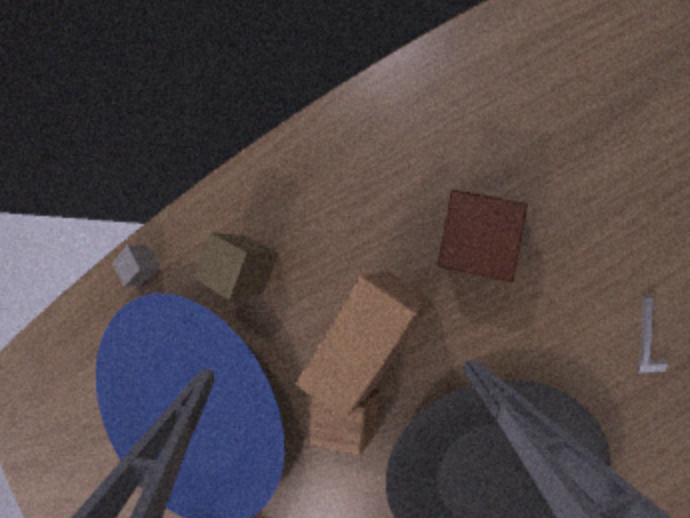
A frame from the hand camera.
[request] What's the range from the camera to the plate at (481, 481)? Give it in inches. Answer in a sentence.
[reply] The camera is 9.6in from the plate at (481, 481).
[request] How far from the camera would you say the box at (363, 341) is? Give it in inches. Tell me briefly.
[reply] 8.2in from the camera.
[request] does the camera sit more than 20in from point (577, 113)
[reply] No.
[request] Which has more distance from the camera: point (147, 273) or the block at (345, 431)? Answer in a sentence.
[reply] Point (147, 273) is further.
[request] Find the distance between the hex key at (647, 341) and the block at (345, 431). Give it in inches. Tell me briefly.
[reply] About 7.6in apart.
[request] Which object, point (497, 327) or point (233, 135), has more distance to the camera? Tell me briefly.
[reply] Point (233, 135), I'd say.
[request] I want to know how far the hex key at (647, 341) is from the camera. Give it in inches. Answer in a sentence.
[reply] The depth is 8.1in.
